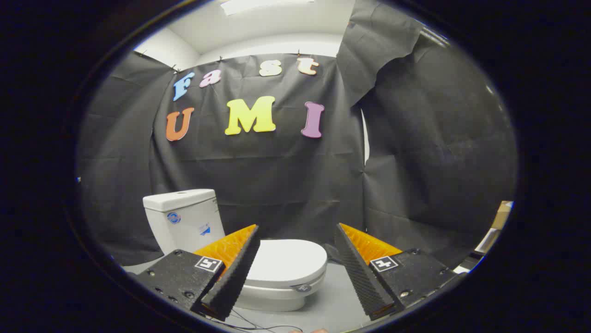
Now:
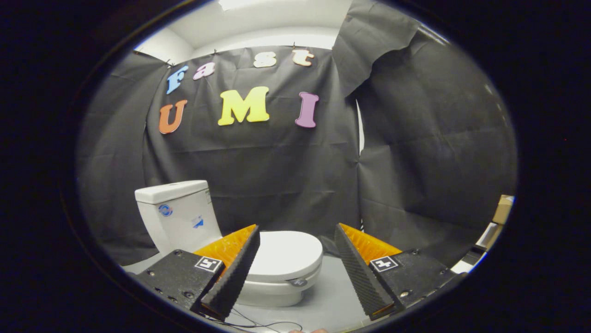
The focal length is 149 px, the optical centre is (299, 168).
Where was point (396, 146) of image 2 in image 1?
[401, 155]
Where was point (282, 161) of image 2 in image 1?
[288, 170]
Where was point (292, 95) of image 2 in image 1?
[298, 105]
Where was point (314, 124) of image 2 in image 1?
[319, 134]
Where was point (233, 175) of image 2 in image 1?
[240, 184]
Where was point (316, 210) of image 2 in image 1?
[322, 219]
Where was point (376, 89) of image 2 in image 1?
[380, 98]
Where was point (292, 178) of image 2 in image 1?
[298, 188]
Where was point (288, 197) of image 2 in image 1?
[294, 206]
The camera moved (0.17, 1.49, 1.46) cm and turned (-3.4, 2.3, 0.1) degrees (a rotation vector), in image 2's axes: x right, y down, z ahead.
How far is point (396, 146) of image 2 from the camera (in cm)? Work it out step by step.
Match in image 1: (401, 155)
Lens distortion: too large to triangulate
Depth by eye ≈ 58.5 cm
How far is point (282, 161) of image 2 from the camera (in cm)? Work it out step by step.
Match in image 1: (288, 170)
Lens distortion: small
Without the rotation = (288, 170) rotated by (3.4, -2.3, -0.1) degrees = (282, 161)
Disparity in x = 282 - 282 = 0 px, too small to triangulate
Depth by eye ≈ 104.0 cm
